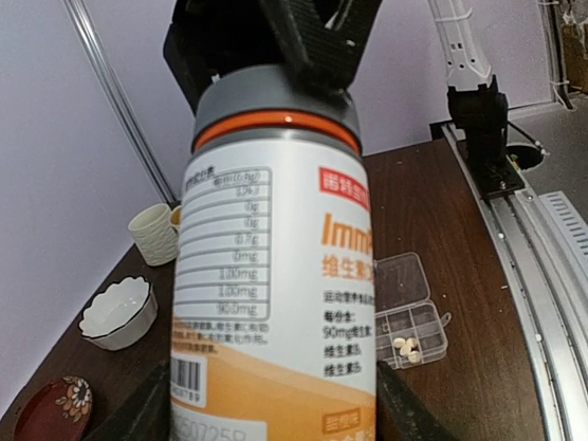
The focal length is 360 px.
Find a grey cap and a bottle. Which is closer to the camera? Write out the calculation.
Grey cap: at (261, 87), depth ≈ 8.7 cm
Bottle: at (273, 337), depth ≈ 6.4 cm
Comparison: 6.4 < 8.7
Closer to the camera: bottle
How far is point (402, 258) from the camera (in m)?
0.396
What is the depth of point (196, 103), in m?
0.138
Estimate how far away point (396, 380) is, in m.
0.079
